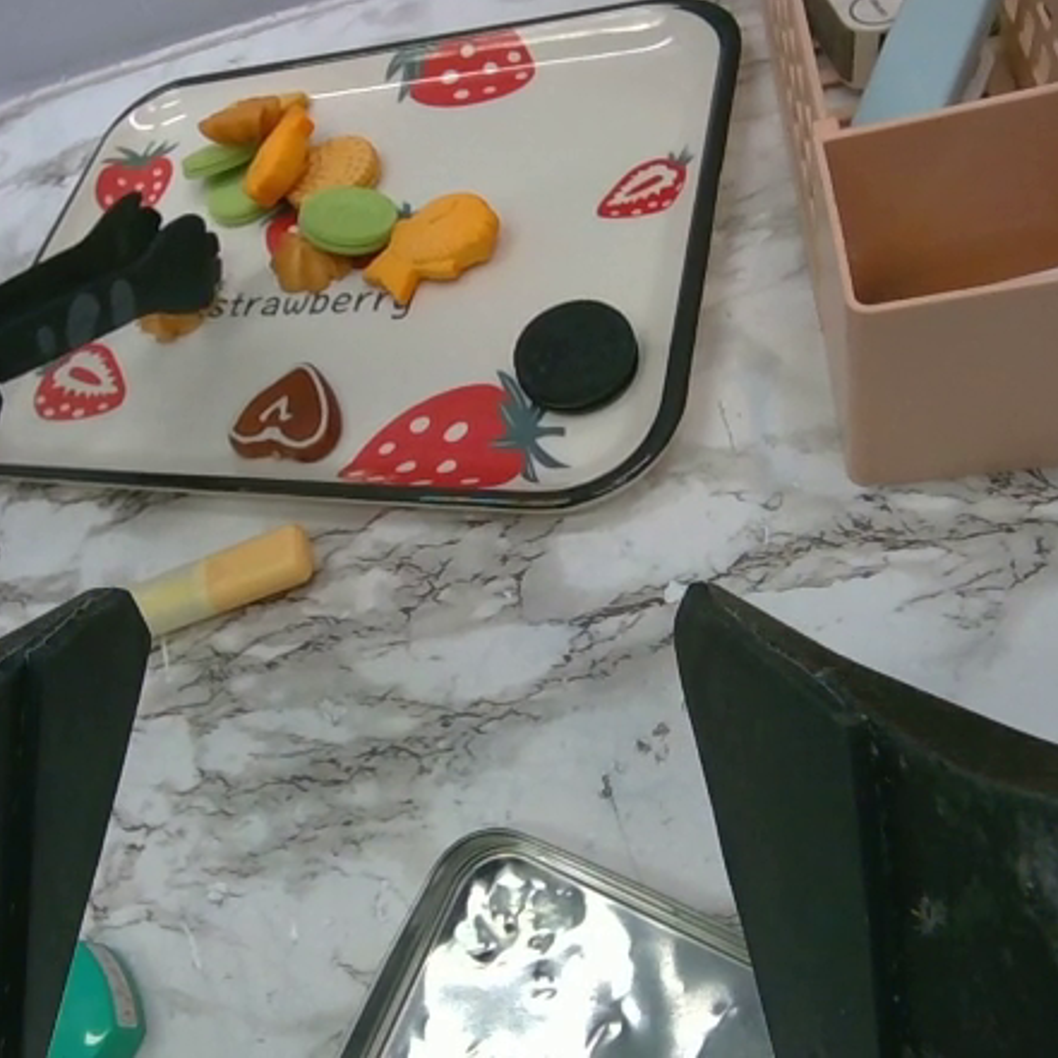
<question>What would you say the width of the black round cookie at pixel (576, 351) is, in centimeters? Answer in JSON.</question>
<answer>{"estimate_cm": 4.6}</answer>
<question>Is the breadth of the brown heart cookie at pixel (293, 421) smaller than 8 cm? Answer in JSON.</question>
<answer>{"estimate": true}</answer>
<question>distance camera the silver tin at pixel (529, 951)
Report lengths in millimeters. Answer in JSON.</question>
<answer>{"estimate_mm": 262}</answer>
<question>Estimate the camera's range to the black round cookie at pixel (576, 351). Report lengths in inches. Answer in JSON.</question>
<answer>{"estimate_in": 13.6}</answer>
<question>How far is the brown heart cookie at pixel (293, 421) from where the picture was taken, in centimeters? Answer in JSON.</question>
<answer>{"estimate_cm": 38.0}</answer>
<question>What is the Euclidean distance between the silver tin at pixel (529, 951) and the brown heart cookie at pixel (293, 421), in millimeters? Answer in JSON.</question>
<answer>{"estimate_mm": 214}</answer>
